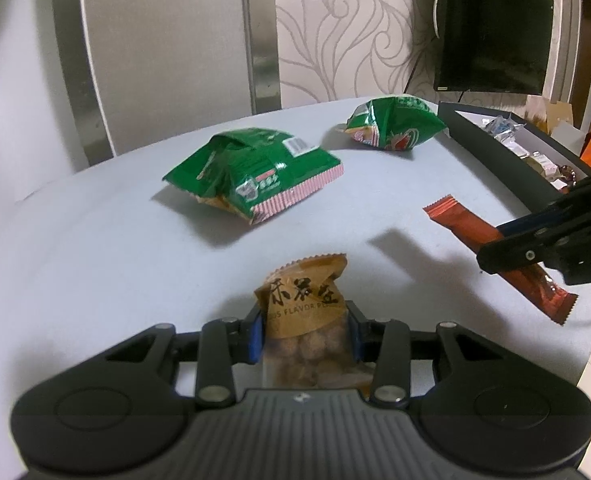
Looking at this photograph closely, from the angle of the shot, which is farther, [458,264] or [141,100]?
[141,100]

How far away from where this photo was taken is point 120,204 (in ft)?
0.924

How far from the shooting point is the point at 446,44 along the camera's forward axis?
0.580m

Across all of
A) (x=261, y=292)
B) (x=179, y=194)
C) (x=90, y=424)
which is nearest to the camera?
(x=90, y=424)

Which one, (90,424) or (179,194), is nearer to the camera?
(90,424)

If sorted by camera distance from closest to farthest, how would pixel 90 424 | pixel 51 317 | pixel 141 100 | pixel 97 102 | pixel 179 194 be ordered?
pixel 90 424
pixel 51 317
pixel 179 194
pixel 97 102
pixel 141 100

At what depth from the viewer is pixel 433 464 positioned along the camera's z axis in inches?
1.47

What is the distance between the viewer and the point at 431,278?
0.630 ft

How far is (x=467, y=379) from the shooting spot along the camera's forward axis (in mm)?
57

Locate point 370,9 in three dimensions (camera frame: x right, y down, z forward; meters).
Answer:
(0.175, -0.545, 0.538)

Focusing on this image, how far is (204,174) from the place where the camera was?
0.236 metres

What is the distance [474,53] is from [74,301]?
3.353ft

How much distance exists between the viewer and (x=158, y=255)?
0.220 meters

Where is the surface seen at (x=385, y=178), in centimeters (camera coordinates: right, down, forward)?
(9.2, -6.3, 29.5)

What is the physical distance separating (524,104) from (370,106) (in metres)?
1.390

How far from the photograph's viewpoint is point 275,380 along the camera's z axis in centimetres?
11.4

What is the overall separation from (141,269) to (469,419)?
22.4 cm

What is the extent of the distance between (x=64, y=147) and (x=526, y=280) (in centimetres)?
67.5

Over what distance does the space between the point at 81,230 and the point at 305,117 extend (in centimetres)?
35.8

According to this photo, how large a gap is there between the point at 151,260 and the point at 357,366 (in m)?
0.176

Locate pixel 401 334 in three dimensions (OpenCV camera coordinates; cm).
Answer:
(3.4, 3.1, 9.0)

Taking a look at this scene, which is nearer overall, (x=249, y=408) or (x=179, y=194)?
(x=249, y=408)

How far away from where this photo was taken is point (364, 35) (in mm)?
577
